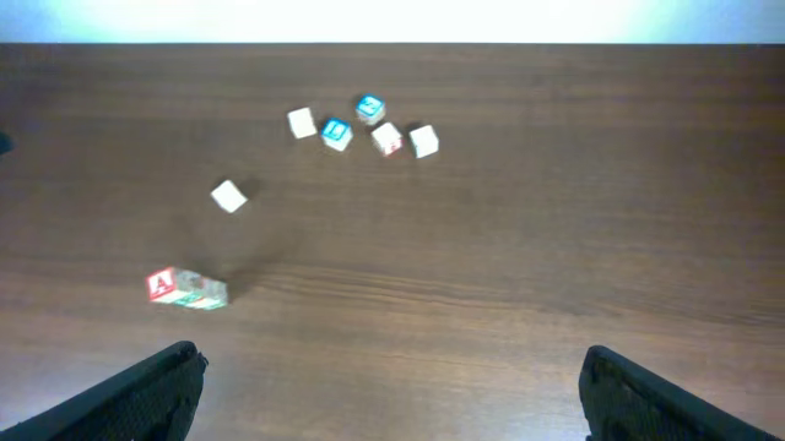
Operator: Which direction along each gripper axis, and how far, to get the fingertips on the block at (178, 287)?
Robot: Left by 23.6 cm, then down by 18.0 cm, then forward by 29.5 cm.
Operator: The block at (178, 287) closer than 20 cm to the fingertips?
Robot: No.
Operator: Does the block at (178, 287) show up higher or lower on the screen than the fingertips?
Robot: Higher.
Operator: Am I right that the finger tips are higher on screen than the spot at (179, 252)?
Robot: No.
